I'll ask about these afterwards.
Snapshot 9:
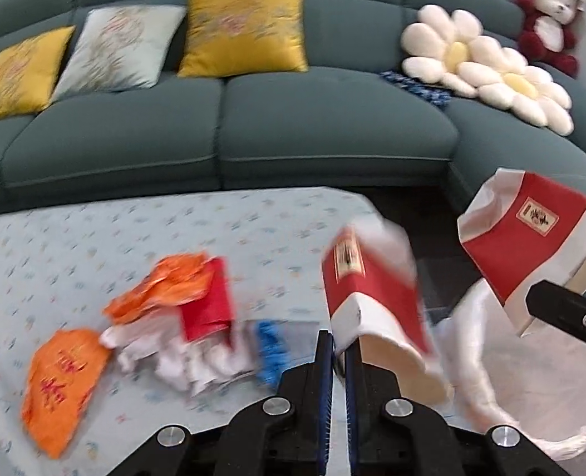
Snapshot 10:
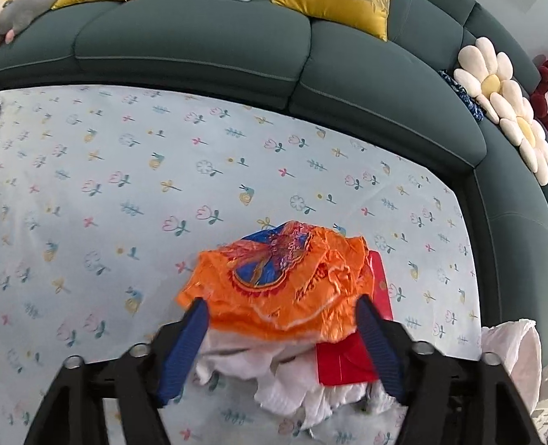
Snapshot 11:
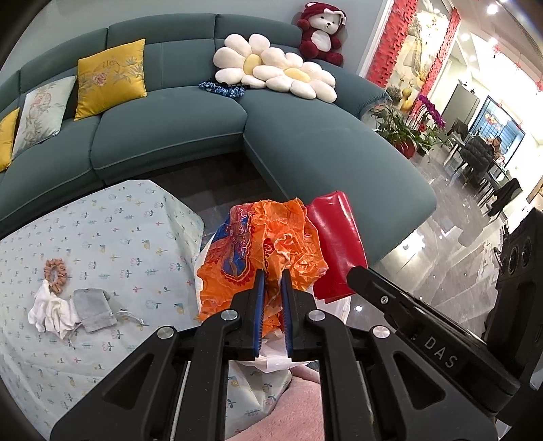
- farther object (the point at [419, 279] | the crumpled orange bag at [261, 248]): The point at [419, 279].
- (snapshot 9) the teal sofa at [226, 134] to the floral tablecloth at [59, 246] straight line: 53 cm.
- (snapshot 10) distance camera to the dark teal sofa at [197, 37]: 50 cm.
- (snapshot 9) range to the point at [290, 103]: 91 cm.
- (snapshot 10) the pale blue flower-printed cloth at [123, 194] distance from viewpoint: 21 cm.
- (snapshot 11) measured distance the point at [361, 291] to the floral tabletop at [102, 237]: 44 cm.
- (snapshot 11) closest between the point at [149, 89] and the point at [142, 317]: The point at [142, 317].
